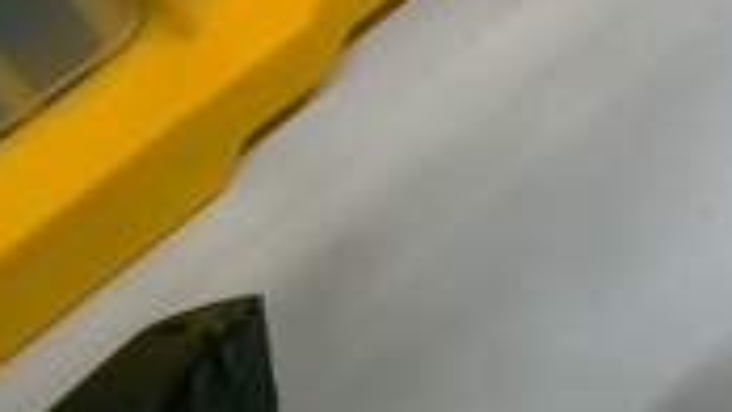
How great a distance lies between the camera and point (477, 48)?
170 millimetres

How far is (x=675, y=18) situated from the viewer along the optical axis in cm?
16.6

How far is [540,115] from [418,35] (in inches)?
1.09

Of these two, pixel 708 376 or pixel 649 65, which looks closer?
pixel 708 376

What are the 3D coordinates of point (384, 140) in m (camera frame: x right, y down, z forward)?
(0.004, -0.011, 0.165)

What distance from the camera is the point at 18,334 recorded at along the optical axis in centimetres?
15.5

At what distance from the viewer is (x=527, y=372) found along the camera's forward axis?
143 mm

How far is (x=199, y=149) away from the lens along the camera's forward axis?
15.3cm

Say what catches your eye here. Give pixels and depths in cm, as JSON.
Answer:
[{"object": "yellow drawer cabinet", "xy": [48, 199], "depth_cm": 14.3}]

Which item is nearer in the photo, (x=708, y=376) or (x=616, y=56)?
(x=708, y=376)

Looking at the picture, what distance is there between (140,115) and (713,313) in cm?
9.4

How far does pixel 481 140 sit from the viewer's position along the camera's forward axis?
16.2cm

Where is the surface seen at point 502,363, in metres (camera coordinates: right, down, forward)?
(0.022, 0.025, 0.144)

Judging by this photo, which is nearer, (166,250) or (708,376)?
(708,376)

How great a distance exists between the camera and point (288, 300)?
0.511 feet

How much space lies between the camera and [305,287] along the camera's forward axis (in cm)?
15.6

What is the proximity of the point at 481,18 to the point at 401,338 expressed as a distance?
62mm

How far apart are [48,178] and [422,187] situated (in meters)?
0.057
